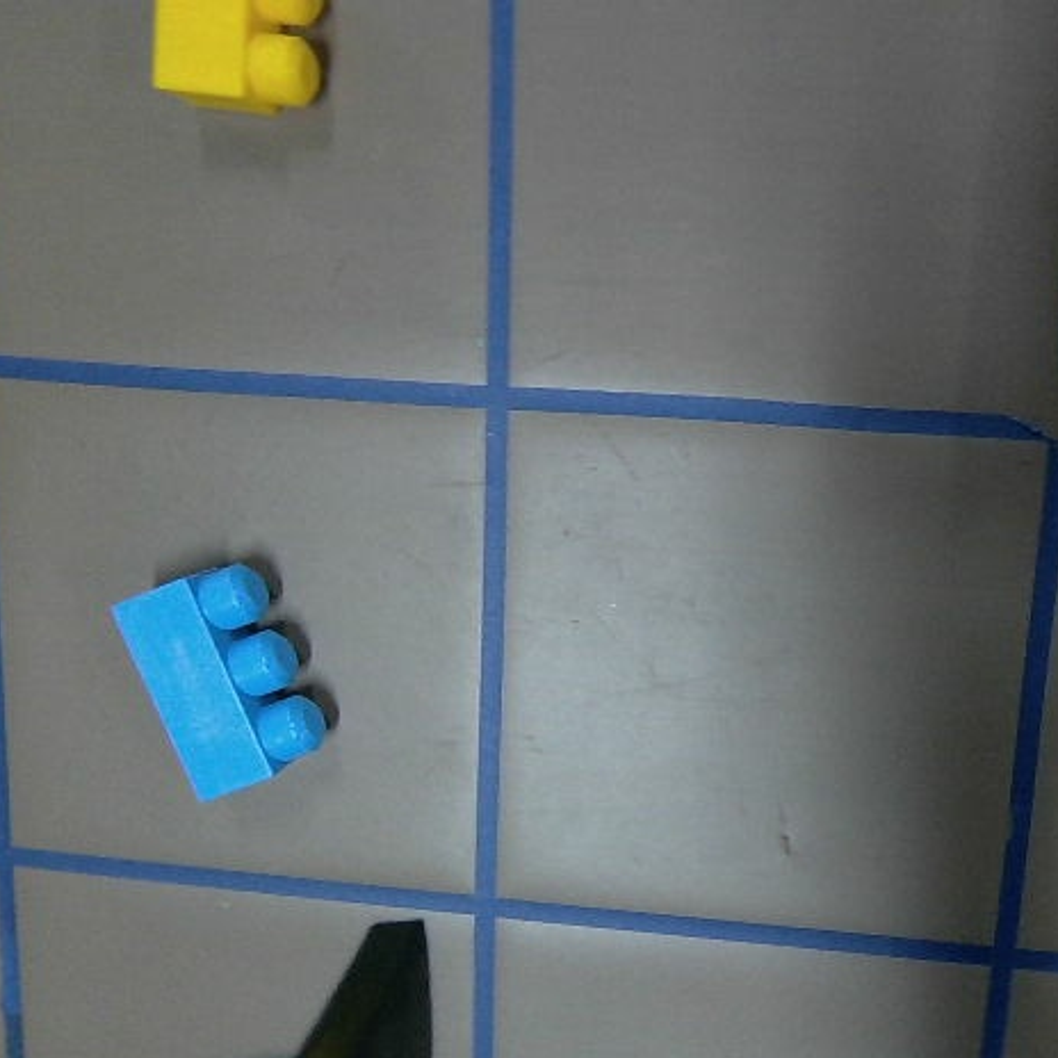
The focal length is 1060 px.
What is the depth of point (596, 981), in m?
0.501
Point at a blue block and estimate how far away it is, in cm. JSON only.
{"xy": [210, 673], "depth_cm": 45.8}
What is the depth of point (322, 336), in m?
0.461
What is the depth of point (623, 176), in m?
0.440
